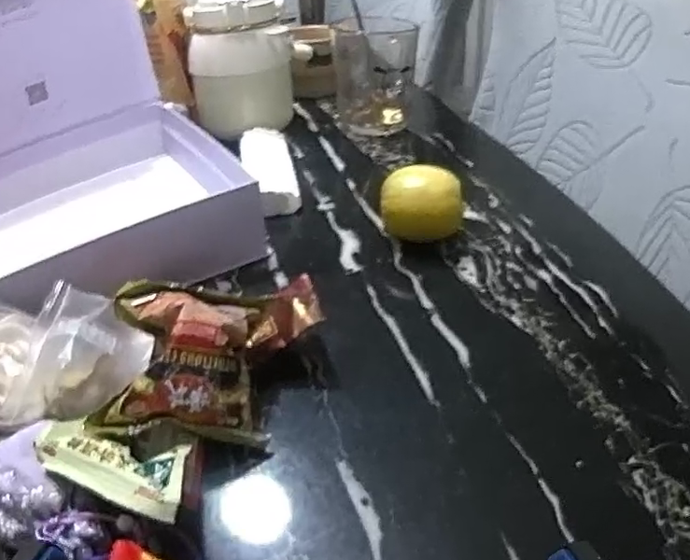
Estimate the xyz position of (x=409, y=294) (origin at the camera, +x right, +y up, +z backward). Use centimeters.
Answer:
(4.1, -0.9, -36.3)

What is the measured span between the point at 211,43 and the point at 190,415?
375 millimetres

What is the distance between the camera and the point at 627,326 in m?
0.340

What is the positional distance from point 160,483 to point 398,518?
0.343 ft

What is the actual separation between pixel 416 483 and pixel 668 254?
12.39 inches

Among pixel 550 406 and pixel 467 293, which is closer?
pixel 550 406

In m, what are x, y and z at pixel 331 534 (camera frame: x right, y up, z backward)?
(-0.005, -0.109, -0.230)

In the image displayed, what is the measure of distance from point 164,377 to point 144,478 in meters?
0.052

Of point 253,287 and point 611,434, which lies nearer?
point 611,434

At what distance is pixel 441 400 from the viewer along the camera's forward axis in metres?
0.292

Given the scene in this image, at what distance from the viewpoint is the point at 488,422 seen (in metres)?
0.279

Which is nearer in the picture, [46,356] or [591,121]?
[46,356]

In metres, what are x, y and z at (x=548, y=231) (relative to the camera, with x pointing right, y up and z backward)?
(0.157, 0.041, -0.426)

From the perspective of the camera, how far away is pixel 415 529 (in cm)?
23.2

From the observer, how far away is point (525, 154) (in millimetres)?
584

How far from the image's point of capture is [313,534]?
0.230 meters

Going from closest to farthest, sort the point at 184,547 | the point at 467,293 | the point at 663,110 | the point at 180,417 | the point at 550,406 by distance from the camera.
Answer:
the point at 184,547
the point at 180,417
the point at 550,406
the point at 467,293
the point at 663,110

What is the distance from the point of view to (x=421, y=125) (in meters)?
0.591

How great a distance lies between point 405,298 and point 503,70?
1.208 ft

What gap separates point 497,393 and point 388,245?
0.147 metres

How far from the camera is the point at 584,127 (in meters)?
0.515

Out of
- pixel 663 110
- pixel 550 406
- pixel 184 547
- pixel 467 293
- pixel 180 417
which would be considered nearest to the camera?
pixel 184 547

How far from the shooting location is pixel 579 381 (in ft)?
0.988
